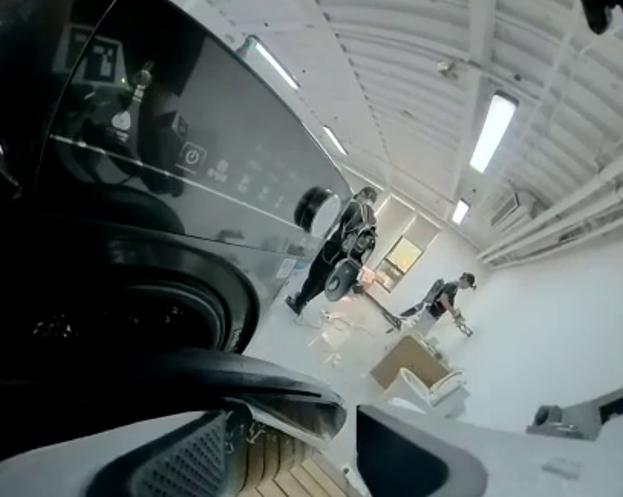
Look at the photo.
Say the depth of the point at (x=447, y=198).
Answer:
429.7 cm
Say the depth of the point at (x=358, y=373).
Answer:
220.8 cm
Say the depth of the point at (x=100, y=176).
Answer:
10.6 cm
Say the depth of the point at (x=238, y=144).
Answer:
17.4 cm
